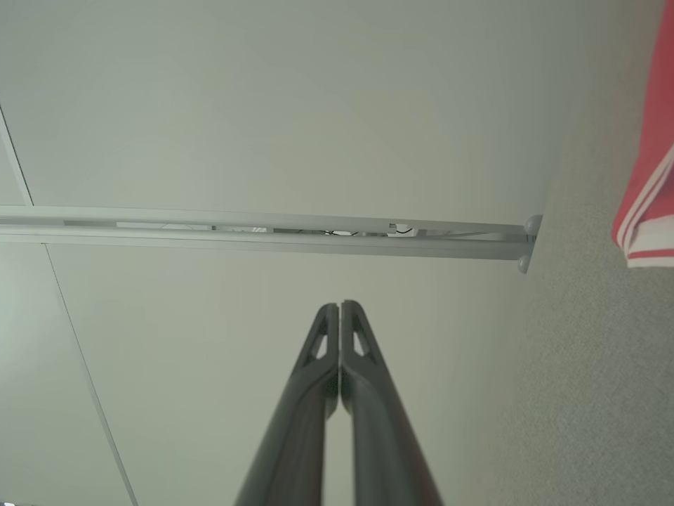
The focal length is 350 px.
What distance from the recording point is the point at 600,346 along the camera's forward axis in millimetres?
241

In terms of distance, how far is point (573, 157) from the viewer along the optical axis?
12.22 inches

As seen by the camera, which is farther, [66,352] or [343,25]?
[66,352]

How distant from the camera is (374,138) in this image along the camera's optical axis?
0.626 metres

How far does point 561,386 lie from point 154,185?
2.368 feet

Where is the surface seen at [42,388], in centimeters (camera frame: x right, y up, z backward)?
(-80.4, -36.7, -90.0)

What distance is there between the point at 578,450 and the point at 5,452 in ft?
4.636

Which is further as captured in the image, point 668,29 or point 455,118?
point 455,118

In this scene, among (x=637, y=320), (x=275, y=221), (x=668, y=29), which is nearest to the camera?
(x=668, y=29)

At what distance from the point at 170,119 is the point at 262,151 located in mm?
172

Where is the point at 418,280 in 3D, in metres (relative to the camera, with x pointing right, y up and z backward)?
(0.167, -0.057, -0.708)

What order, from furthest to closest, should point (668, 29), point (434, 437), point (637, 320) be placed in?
point (434, 437) → point (637, 320) → point (668, 29)

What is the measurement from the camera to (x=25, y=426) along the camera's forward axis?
3.129ft

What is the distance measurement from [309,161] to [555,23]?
440 mm

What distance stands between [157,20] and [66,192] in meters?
0.381

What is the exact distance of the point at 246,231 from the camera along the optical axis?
0.709 m

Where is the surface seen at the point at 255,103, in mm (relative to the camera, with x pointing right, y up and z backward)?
(-141, 256, -620)

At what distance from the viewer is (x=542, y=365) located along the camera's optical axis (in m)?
0.321

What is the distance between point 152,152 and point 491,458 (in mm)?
746

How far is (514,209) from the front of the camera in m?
0.655

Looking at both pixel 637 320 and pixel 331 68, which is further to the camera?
pixel 331 68

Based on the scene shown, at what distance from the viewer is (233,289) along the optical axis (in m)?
0.747

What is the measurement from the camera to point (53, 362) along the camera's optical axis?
0.864m
